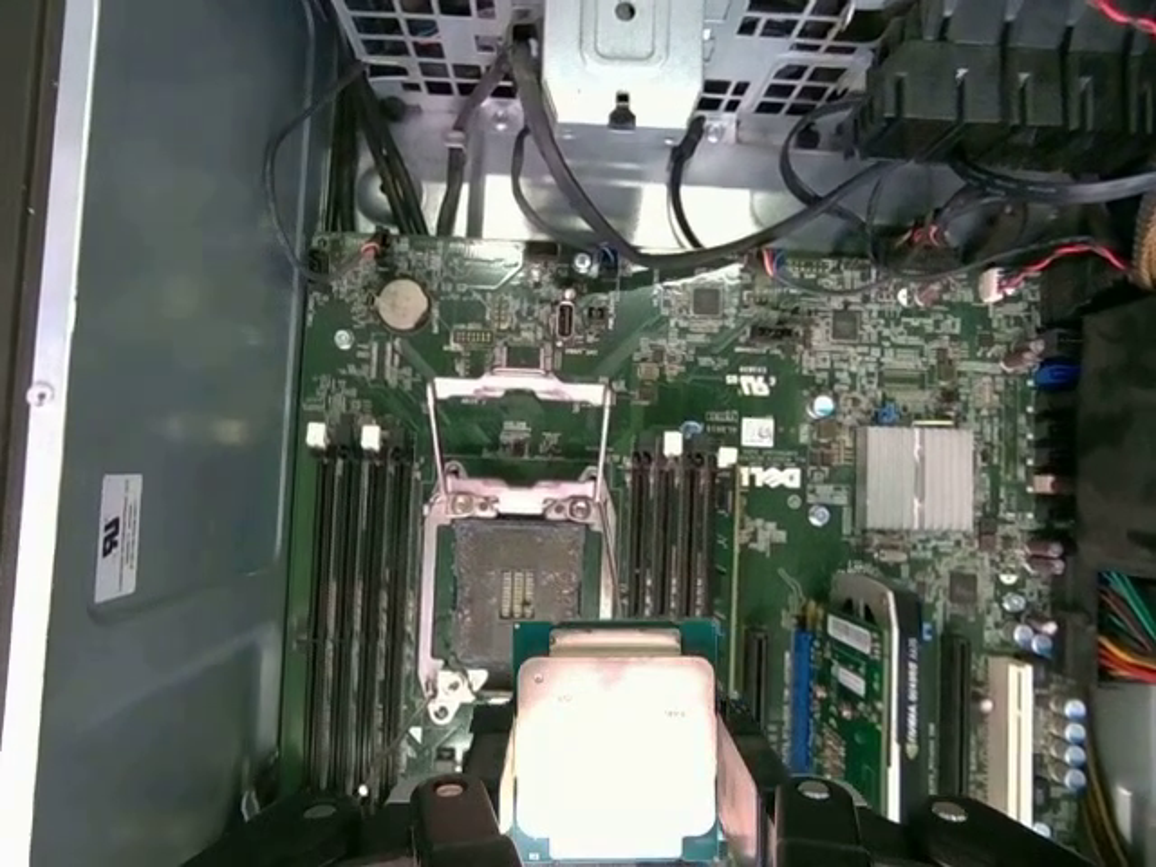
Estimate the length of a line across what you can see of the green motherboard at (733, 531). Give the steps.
Actual size ≈ 29.8 cm
Opposite edges: (293, 513), (1024, 544)
Size in pixels = √((1024 - 293)² + (544 - 513)²) = 732 px
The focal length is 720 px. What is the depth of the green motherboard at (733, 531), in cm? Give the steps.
Depth = focal length · actual size / size in pixels = 720 · 29.8 / 732 = 29.3 cm
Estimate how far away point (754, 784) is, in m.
0.114
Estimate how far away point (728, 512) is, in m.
0.288
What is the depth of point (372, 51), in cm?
27.1
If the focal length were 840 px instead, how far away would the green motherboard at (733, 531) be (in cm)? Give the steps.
Depth = focal length · actual size / size in pixels = 840 · 29.8 / 732 = 34.2 cm
